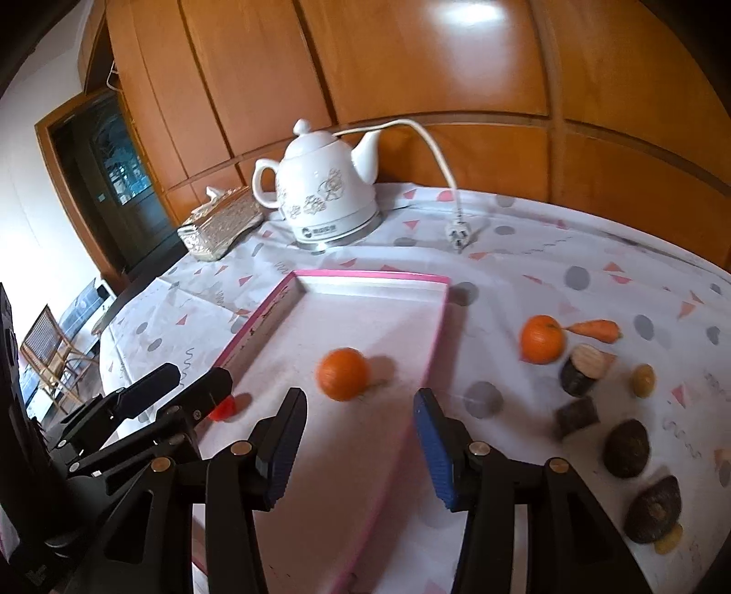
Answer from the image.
**Question:** Poking the carrot so it moves toward the image's vertical centre line: left or right side?
**Answer:** Right.

**Question:** If a vertical line swept across the image from left to right, which would it hit last: the orange at pixel (343, 372) or the carrot?
**Answer:** The carrot.

